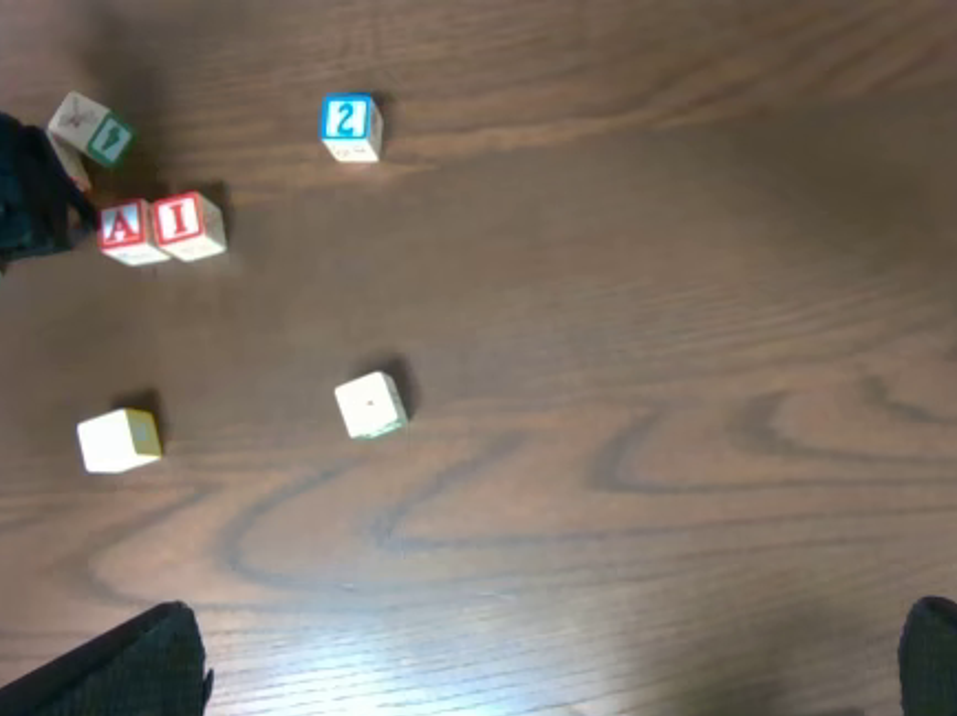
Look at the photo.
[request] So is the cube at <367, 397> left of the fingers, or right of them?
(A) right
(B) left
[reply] (B)
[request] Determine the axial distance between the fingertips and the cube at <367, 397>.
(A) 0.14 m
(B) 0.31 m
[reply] (B)
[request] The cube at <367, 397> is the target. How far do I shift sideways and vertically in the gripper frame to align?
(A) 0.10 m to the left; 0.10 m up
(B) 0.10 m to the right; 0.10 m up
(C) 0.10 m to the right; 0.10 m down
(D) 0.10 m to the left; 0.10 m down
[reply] (D)
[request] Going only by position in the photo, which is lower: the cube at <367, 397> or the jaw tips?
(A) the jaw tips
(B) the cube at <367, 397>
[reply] (A)
